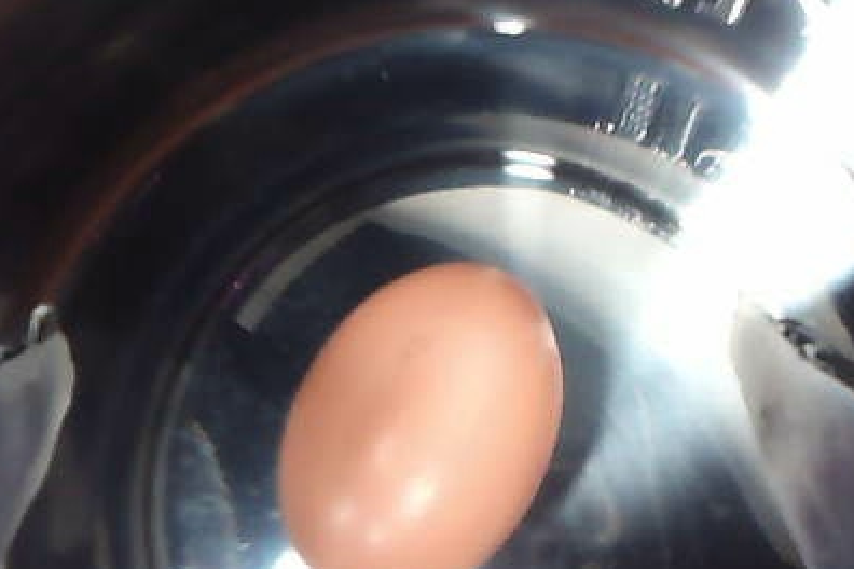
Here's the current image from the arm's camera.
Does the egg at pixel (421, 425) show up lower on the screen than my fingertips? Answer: Yes.
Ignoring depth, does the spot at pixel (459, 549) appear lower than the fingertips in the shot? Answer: Yes.
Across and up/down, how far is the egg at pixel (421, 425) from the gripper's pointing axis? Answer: Right: 0.2 centimetres and down: 2.0 centimetres.
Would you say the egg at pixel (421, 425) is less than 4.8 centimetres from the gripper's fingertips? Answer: Yes.
